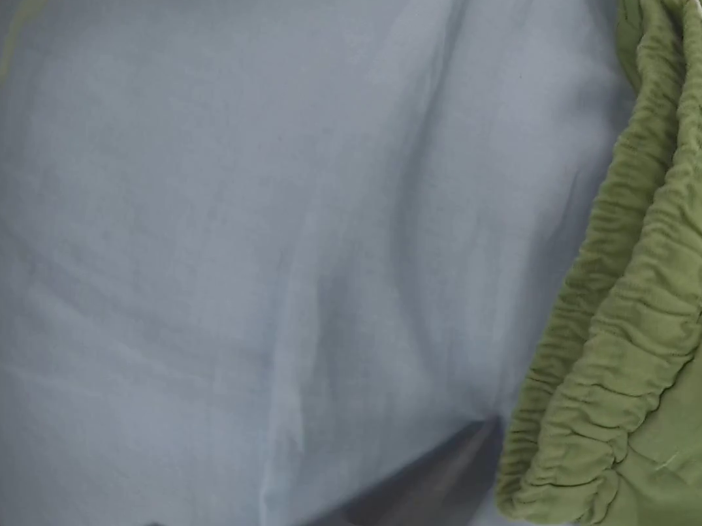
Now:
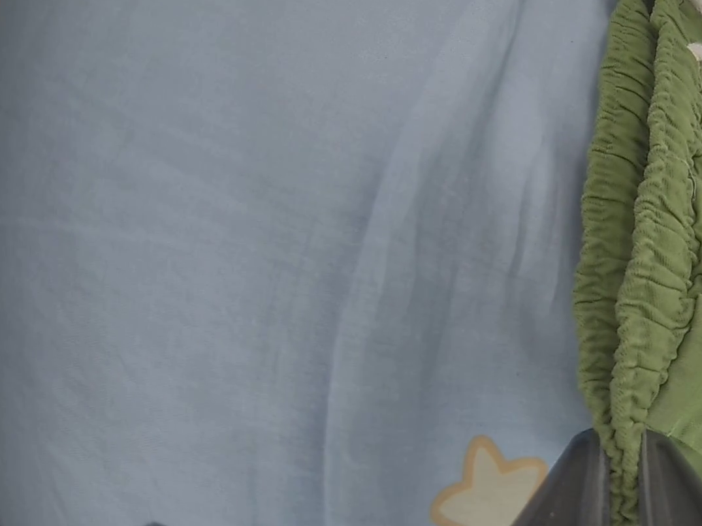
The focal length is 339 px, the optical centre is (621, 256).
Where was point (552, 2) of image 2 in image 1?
[495, 32]
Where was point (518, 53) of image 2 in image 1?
[448, 103]
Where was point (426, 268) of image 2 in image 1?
[340, 397]
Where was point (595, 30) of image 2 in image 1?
[551, 61]
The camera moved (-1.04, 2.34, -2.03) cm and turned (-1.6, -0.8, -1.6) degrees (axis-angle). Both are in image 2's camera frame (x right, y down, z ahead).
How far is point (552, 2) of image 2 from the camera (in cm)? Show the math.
Same point in image 1: (495, 32)
Lens distortion: too large to triangulate
Depth: about 11.3 cm
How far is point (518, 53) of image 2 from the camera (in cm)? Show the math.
Same point in image 1: (448, 103)
Lens distortion: too large to triangulate
Depth: about 10.2 cm
